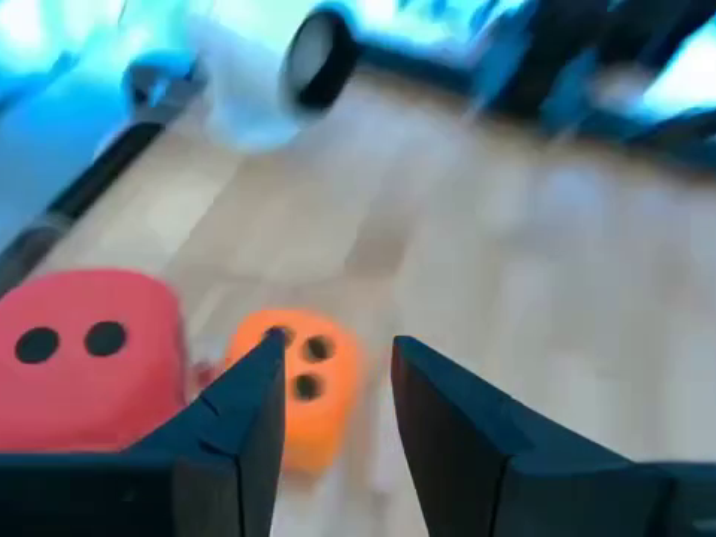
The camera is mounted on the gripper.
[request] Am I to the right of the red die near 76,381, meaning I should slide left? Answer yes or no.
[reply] yes
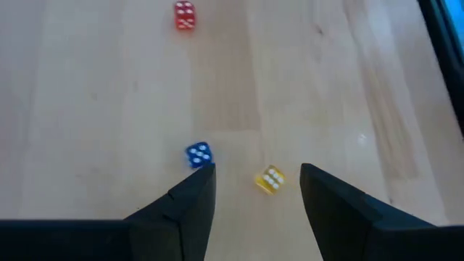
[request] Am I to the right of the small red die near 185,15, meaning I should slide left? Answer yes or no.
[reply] yes
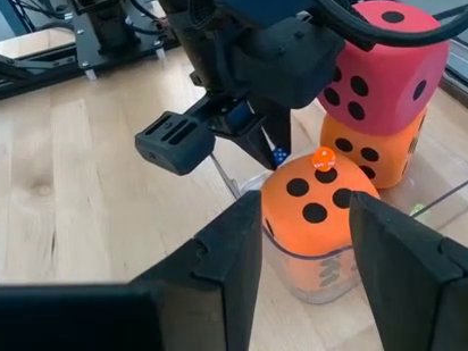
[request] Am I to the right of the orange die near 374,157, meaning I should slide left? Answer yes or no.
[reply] no
